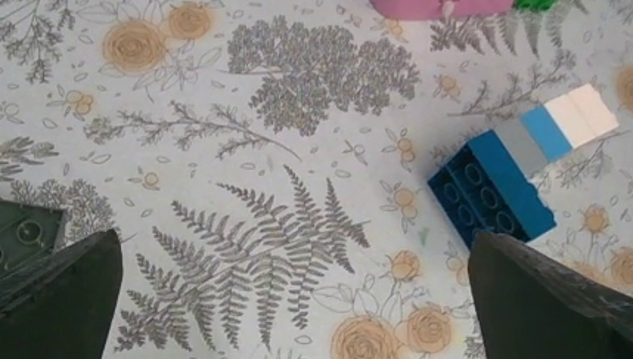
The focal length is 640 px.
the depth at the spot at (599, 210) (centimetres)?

Relative to the camera, the spot at (599, 210) sits at a depth of 43.0cm.

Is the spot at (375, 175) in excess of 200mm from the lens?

Yes.

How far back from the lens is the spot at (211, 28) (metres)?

The range from the camera to the spot at (211, 28) is 0.423m.

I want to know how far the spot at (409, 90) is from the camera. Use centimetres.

Relative to the camera, the spot at (409, 90) sits at a depth of 43.5cm.

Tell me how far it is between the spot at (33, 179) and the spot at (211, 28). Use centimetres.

The segment joining the spot at (33, 179) and the spot at (211, 28) has a length of 15.0cm.

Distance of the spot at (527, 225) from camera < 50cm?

Yes.

